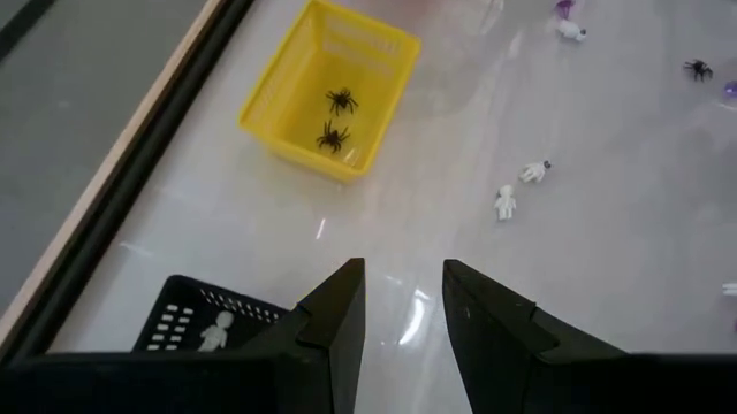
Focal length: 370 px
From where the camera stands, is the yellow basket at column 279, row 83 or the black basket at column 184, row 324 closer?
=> black basket
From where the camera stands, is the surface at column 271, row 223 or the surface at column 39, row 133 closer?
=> surface at column 271, row 223
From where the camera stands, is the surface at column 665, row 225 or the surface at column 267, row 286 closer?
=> surface at column 267, row 286
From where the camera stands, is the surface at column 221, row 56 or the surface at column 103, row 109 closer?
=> surface at column 221, row 56
